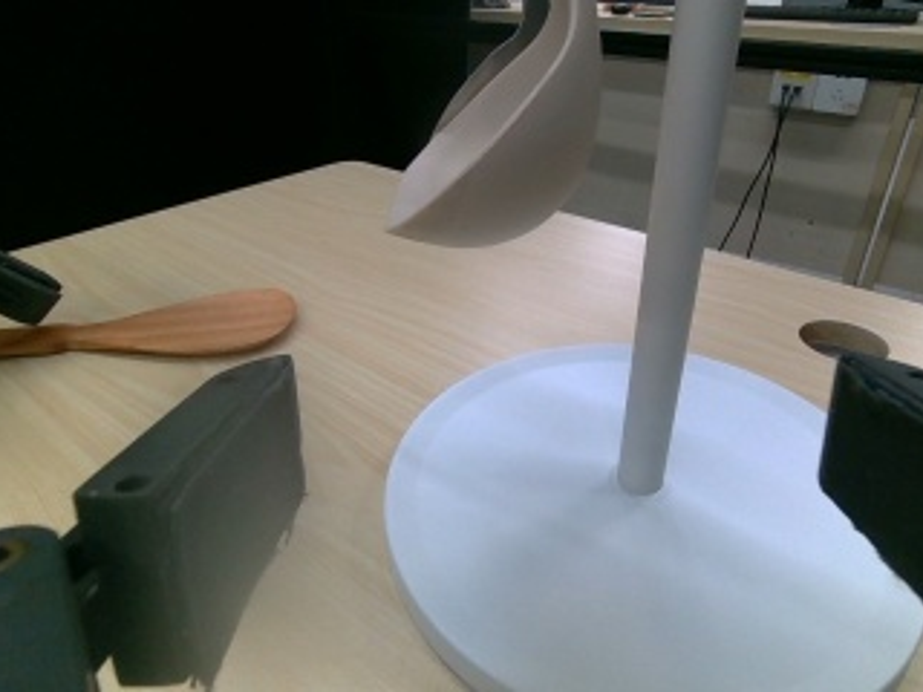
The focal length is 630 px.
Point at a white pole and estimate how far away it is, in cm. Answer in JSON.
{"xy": [702, 61], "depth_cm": 17.1}
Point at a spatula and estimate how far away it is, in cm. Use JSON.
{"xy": [226, 324], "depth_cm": 38.8}
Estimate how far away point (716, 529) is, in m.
0.236
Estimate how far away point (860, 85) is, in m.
1.194
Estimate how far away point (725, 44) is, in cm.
16.9
